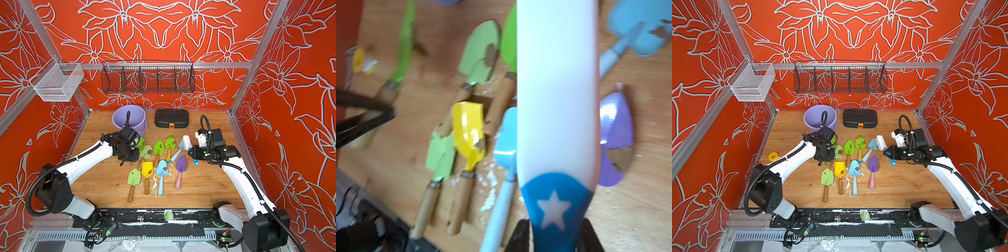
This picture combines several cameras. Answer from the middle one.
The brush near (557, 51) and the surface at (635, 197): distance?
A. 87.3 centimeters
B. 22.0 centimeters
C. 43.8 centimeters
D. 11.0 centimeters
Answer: B. 22.0 centimeters
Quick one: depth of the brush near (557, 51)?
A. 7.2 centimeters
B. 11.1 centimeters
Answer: A. 7.2 centimeters
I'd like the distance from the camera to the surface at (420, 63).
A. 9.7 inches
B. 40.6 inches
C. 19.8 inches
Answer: C. 19.8 inches
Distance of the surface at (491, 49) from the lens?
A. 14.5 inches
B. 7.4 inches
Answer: A. 14.5 inches
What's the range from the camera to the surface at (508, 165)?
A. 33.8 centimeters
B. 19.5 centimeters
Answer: A. 33.8 centimeters
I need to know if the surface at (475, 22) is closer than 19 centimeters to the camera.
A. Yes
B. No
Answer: B. No
